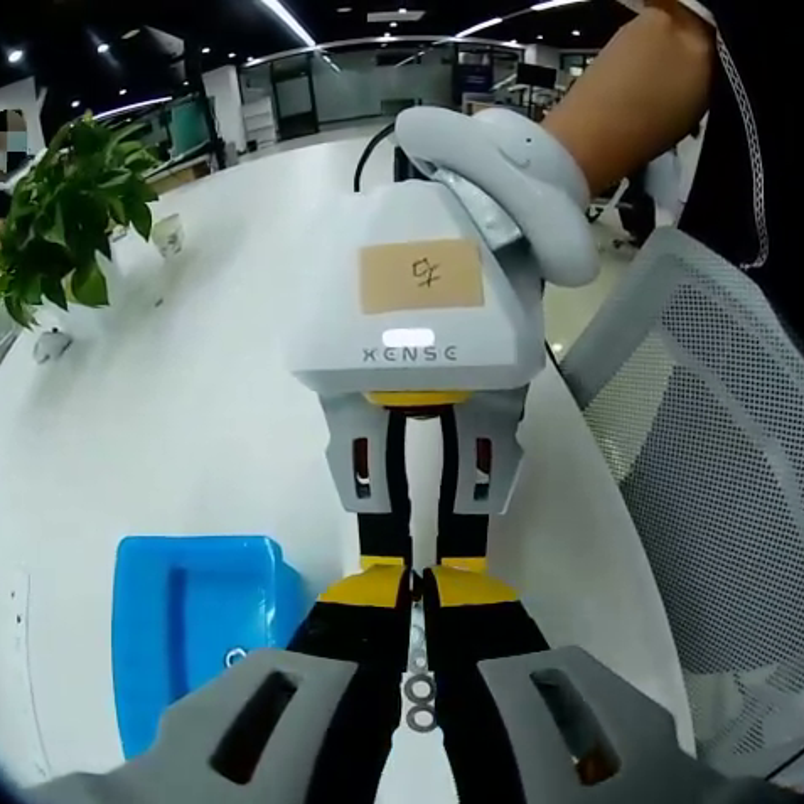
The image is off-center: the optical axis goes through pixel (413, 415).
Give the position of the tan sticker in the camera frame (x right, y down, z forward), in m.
(0.000, -0.026, 0.068)

